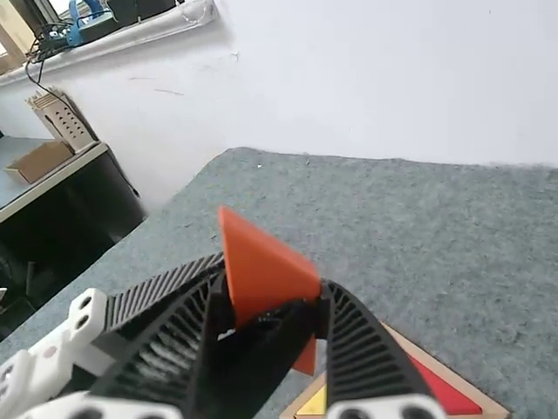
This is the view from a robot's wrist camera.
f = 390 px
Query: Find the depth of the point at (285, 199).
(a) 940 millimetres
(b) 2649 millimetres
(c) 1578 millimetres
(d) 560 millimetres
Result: (d) 560 millimetres
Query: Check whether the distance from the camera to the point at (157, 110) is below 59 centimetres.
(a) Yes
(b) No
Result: (b) No
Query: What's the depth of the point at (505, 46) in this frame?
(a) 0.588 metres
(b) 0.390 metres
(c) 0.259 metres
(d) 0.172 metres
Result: (b) 0.390 metres
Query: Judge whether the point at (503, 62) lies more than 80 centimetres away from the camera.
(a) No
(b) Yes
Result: (a) No
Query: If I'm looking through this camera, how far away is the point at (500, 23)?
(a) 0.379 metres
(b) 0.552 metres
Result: (a) 0.379 metres
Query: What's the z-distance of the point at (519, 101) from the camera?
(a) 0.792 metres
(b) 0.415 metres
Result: (b) 0.415 metres
